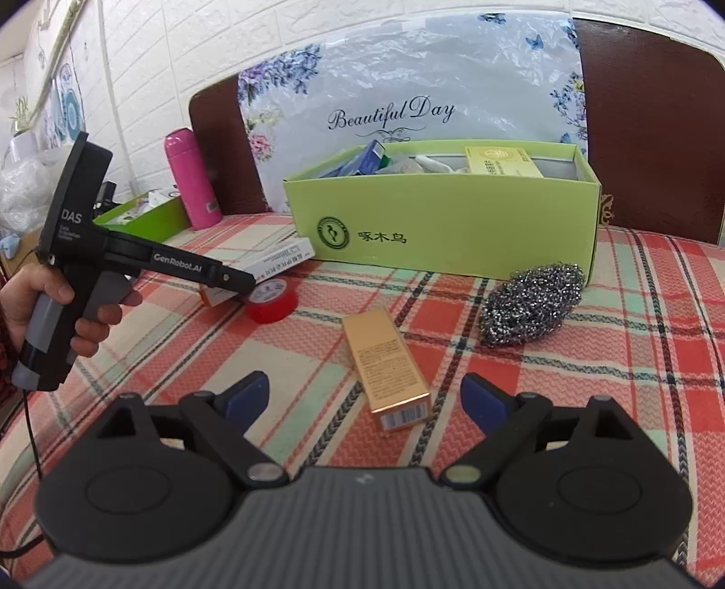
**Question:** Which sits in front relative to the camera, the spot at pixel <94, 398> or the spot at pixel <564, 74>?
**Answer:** The spot at pixel <94, 398>.

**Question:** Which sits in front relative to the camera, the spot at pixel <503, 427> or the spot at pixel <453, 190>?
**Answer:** The spot at pixel <503, 427>.

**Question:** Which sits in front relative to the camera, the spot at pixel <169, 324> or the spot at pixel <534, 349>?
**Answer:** The spot at pixel <534, 349>.

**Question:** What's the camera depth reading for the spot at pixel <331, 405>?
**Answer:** 19.2 centimetres.

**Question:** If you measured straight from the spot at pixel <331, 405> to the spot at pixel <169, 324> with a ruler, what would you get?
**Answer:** 21.1 centimetres.

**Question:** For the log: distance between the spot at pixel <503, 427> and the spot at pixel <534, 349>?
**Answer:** 14.7 centimetres.

